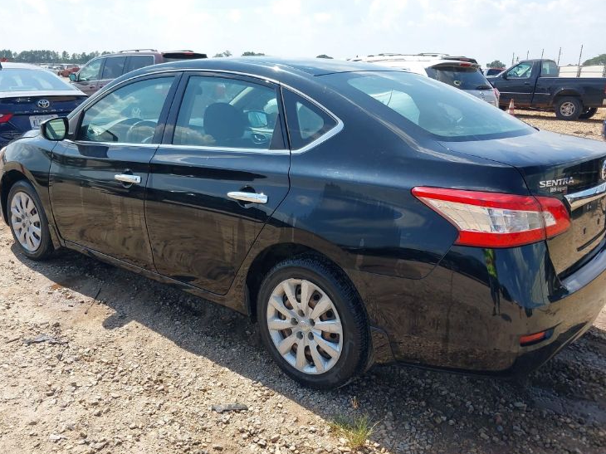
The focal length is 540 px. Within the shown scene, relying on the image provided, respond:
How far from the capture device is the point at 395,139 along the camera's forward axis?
8.43 ft

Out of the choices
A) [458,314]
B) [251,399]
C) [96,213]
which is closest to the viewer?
[458,314]

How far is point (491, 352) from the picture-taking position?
2.34 m

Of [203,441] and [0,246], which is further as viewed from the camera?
[0,246]

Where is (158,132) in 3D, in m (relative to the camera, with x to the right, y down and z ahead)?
(-0.93, -0.61, 3.51)

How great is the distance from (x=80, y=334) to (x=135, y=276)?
0.98m

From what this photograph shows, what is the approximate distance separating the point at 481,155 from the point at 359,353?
1118mm

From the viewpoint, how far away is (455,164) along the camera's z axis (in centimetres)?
236

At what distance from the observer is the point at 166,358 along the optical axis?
10.9ft

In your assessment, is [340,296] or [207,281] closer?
[340,296]

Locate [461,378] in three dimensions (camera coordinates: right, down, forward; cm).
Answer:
(91, 87, 309)

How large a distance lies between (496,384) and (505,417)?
1.00 feet

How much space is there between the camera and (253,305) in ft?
10.5

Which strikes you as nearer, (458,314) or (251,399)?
(458,314)

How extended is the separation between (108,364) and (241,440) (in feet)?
3.60

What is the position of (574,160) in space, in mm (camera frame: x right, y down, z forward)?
(1237, -303, 2472)

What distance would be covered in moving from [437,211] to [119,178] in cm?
223

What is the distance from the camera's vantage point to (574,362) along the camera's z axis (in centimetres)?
316

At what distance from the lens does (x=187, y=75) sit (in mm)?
3478

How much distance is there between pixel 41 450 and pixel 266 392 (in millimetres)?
1132

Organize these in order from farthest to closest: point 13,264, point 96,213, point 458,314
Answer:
point 13,264 > point 96,213 > point 458,314

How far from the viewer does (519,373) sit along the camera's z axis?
2.38 m

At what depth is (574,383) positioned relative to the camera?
2.99 m
